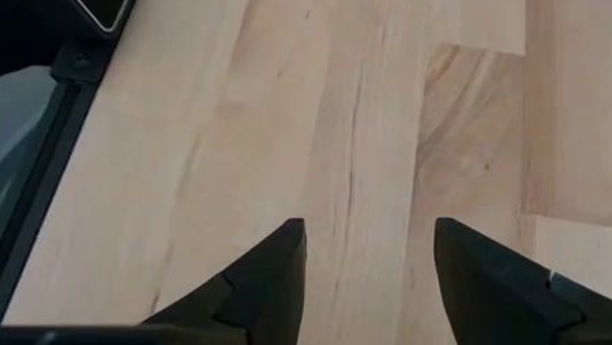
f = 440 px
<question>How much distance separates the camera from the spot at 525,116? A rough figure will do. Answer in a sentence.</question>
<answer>The estimated depth of the spot at 525,116 from the camera is 20 cm.</answer>
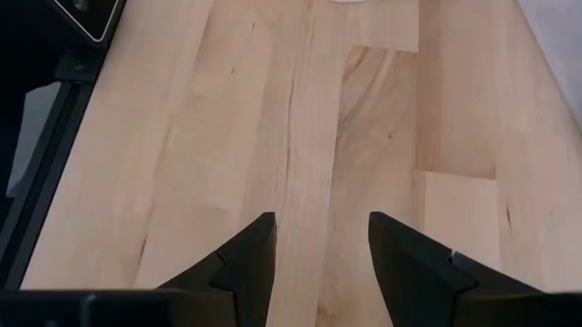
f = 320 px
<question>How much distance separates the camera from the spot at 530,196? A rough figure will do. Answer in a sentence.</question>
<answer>The estimated depth of the spot at 530,196 from the camera is 17 cm.</answer>
